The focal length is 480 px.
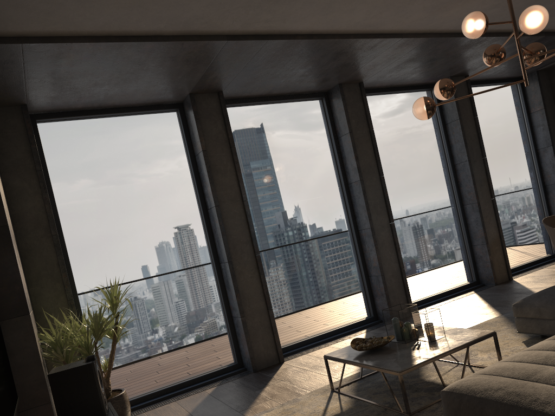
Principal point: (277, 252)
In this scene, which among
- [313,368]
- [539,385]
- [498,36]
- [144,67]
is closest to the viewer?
[539,385]

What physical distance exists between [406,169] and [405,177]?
0.36 feet

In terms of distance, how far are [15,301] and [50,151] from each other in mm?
2042

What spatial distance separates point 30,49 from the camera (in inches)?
132

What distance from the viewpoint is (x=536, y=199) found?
7.75 m

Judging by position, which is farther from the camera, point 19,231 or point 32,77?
point 19,231

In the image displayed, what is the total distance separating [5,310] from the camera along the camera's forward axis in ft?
10.2

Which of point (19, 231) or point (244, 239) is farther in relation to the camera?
point (244, 239)

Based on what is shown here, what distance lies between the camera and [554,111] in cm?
771

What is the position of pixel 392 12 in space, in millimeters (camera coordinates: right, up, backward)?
(1014, 2122, -4235)

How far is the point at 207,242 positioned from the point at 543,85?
6114 millimetres

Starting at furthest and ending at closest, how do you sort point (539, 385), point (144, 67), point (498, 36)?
point (498, 36) > point (144, 67) > point (539, 385)

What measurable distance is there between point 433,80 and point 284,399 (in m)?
5.00

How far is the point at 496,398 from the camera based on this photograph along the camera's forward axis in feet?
7.56

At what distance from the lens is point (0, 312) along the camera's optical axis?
308 centimetres

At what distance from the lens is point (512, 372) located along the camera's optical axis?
248 cm

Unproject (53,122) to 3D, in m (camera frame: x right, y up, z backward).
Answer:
(-2.18, 1.26, -4.66)

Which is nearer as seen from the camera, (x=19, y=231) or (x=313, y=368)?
(x=19, y=231)

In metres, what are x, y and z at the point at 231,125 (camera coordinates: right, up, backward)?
(-0.53, 1.44, -5.49)

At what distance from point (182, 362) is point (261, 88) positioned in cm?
311

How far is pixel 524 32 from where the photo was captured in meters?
3.41

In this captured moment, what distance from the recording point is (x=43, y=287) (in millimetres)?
4271

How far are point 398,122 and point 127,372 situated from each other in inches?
186
